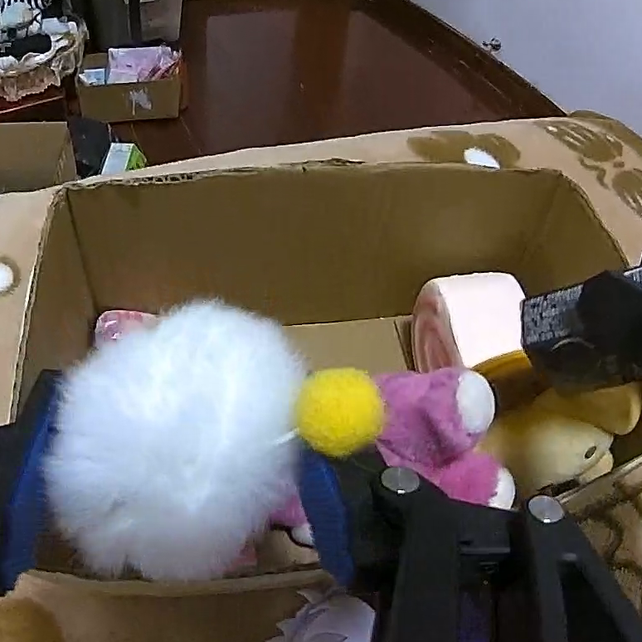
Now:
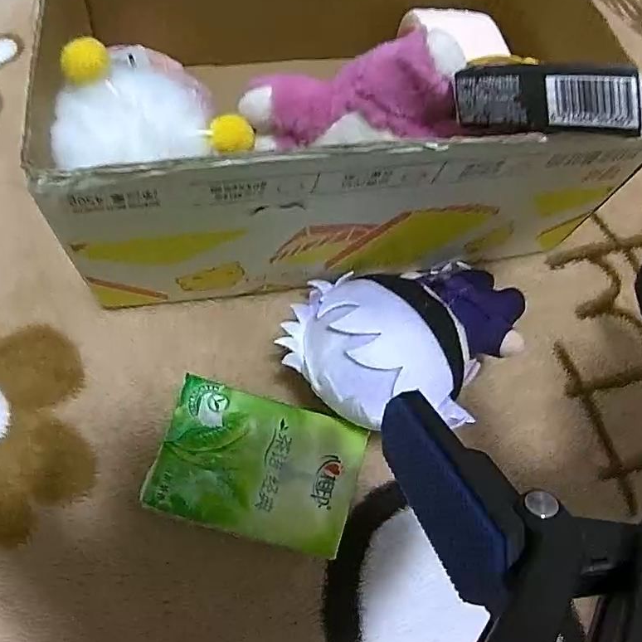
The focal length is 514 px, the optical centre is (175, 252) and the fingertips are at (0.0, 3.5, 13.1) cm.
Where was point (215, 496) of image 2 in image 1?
out of view
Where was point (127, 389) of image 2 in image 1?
out of view
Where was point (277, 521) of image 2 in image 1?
out of view
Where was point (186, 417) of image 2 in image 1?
out of view
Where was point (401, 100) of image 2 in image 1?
[418, 451]
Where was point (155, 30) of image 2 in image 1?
[160, 293]
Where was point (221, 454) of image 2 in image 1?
out of view
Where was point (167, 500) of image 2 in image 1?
out of view
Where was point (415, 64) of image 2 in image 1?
[440, 421]
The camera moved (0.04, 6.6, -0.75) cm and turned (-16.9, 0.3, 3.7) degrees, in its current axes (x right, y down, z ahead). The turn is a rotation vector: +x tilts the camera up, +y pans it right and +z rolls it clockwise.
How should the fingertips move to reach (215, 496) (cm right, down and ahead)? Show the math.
Same point in image 1: out of view, so can't triangulate
Depth: about 16.3 cm
Right of the camera: about 1.4 cm
Down from the camera: about 8.5 cm
Offset = (right, down, depth) - fingertips = (1.4, 8.5, 16.3) - (0.0, 3.5, 13.1) = (1.4, 5.0, 3.2) cm
Between the fingers? no
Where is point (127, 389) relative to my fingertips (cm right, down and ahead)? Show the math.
Same point in image 1: out of view, so can't triangulate
Depth: about 21.4 cm
Right of the camera: about -2.1 cm
Down from the camera: about 5.9 cm
Offset = (right, down, depth) - fingertips = (-2.1, 5.9, 21.4) - (0.0, 3.5, 13.1) = (-2.1, 2.4, 8.3) cm
Between the fingers? no
